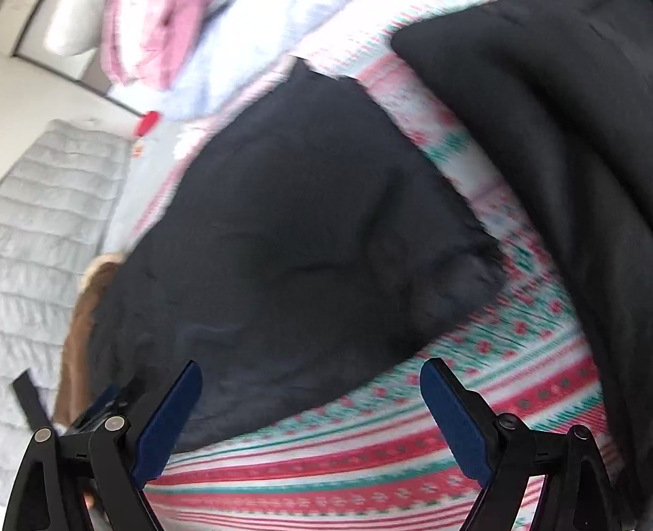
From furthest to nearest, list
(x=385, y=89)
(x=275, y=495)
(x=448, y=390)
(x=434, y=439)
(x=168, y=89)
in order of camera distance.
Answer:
(x=168, y=89)
(x=385, y=89)
(x=275, y=495)
(x=434, y=439)
(x=448, y=390)

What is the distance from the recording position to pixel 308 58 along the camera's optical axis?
354 mm

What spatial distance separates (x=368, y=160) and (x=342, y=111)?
45 mm

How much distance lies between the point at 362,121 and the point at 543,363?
0.17 metres

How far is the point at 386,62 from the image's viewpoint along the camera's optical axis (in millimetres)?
265

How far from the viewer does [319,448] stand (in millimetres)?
169

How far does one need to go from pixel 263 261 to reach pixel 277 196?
0.04m

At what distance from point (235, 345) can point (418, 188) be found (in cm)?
14.8

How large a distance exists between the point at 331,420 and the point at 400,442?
0.168 feet

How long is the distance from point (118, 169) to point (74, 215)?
421 millimetres

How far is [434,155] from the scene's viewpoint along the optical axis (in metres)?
0.19

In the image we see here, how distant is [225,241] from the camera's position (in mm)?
204

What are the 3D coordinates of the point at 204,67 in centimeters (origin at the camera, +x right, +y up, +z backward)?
(-18.2, 31.0, -34.7)

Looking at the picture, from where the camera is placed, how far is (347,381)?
0.15 metres

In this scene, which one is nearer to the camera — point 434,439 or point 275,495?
point 434,439

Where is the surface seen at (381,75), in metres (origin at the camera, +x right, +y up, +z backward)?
(0.061, 0.202, -0.260)

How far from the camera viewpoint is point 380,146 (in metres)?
0.15

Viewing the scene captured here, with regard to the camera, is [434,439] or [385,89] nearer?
[434,439]

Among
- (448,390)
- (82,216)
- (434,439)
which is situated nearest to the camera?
(448,390)

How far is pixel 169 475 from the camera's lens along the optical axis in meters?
0.26

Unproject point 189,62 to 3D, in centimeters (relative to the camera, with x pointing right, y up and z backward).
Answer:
(-20.3, 31.6, -33.1)

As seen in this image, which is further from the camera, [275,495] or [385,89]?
[385,89]

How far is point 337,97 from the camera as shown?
0.578ft
